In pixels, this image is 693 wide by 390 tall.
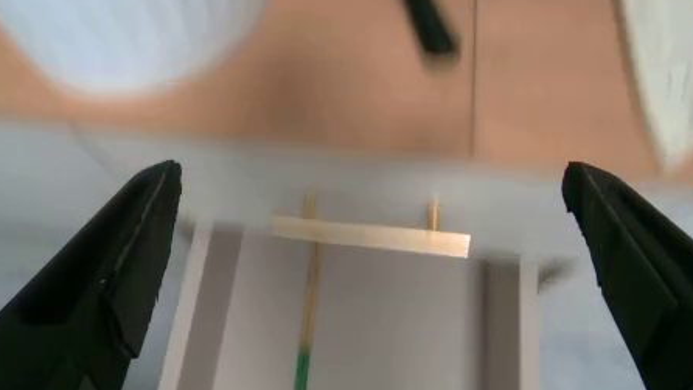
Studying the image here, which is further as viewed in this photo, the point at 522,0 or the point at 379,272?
the point at 379,272

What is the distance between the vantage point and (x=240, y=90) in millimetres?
266

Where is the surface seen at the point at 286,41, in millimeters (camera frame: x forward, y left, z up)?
(282, 34, 86)

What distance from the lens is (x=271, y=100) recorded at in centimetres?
26.4

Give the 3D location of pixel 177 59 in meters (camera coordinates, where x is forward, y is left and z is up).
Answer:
(0.273, 0.092, 0.073)

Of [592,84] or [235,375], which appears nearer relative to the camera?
[592,84]

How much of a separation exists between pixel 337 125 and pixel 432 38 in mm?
71

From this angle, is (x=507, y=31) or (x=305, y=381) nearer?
(x=507, y=31)

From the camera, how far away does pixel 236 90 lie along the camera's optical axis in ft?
0.872

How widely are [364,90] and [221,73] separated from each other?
77mm

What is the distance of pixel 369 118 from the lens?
0.850 feet

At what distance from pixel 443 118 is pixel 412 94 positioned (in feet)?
0.070

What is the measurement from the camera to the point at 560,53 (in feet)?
0.914

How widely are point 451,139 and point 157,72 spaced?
15.9 cm

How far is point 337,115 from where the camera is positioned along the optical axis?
0.260 meters

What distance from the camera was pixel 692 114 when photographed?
26.2 centimetres

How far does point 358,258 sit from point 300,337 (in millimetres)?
112

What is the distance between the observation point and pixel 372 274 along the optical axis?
58.7 cm

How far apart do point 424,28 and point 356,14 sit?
4.4 cm

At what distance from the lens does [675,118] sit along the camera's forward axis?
261 mm

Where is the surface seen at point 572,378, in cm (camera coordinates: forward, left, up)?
(88.0, -38.8, -31.5)
